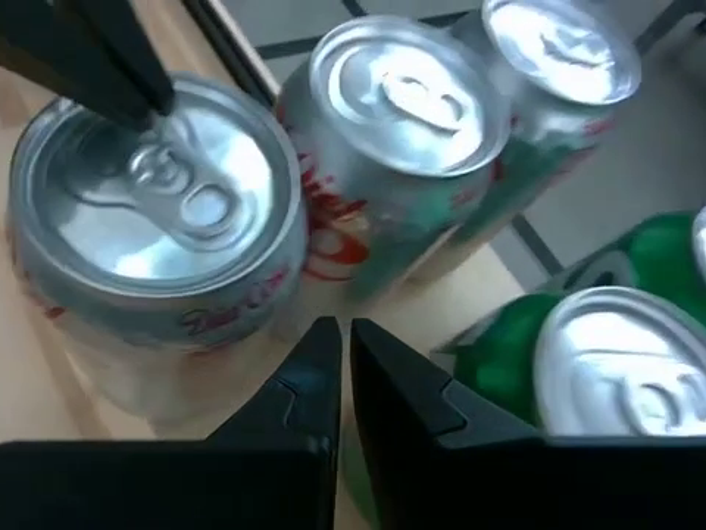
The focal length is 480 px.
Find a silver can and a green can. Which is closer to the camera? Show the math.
Silver can: pixel (156, 215), depth ≈ 9.0 cm
Green can: pixel (702, 259), depth ≈ 12.2 cm
Comparison: 9.0 < 12.2
Answer: silver can
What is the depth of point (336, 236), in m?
0.13
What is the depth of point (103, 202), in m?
0.09
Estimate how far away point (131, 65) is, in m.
0.08
